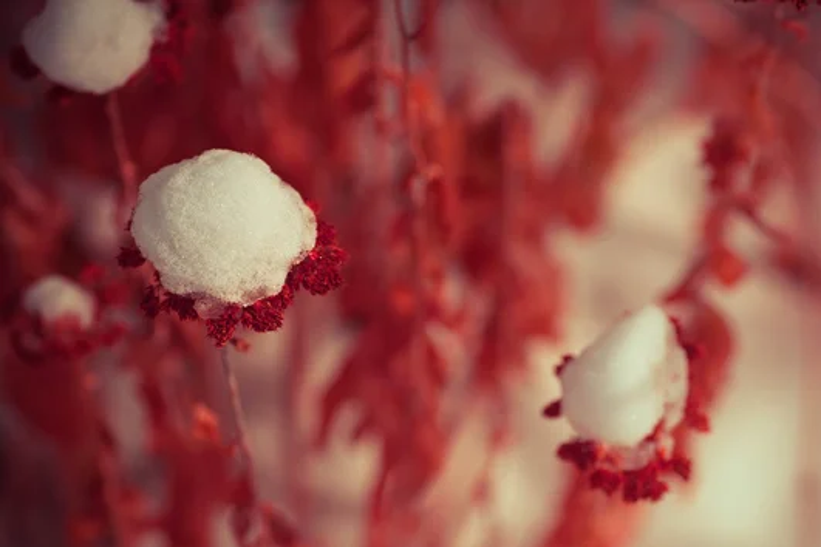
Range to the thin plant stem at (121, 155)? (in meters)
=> Estimated at 0.367 meters.
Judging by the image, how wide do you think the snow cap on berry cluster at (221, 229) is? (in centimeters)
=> Looks like 3.9 centimeters.
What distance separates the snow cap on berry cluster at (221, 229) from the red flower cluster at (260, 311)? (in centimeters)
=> Estimated: 1.9 centimeters.
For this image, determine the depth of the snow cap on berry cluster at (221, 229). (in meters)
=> It's about 0.302 meters away.
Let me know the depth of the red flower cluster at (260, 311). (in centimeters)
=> The depth is 30.3 centimeters.
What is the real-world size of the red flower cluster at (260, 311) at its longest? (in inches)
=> About 1.7 inches.
